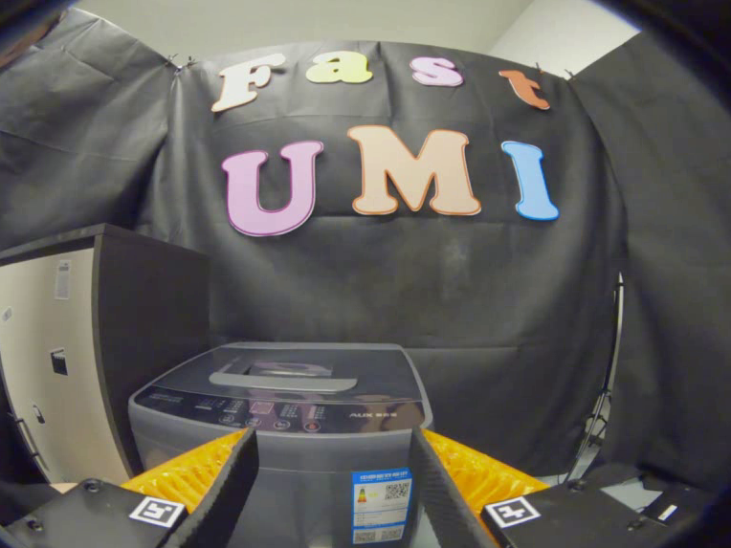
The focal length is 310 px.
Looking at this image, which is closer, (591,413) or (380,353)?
(380,353)

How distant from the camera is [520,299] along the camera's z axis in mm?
739

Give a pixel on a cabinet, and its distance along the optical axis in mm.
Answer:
(77, 356), 260 mm

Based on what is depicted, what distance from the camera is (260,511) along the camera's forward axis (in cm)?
24.4

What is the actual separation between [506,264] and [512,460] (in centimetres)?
66.2

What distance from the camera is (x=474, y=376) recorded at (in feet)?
2.370

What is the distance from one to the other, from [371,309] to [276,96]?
0.801 metres

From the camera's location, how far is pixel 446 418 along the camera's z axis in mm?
714

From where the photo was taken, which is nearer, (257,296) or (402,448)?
(402,448)

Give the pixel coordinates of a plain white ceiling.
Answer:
[336,2]

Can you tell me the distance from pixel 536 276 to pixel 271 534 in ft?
2.749

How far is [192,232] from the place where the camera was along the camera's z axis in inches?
31.22

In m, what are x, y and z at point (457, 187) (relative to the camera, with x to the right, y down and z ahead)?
(0.238, -0.258, 0.760)

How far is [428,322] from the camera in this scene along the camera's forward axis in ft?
2.447

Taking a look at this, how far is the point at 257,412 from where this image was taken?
0.985ft

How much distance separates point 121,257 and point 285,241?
0.479 m

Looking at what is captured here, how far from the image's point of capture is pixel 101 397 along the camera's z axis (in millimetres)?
259

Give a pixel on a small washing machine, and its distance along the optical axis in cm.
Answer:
[288, 451], 25.4 cm

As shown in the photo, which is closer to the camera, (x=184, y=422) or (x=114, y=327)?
(x=184, y=422)

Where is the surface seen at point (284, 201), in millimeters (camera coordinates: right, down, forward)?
(-207, -223, 784)
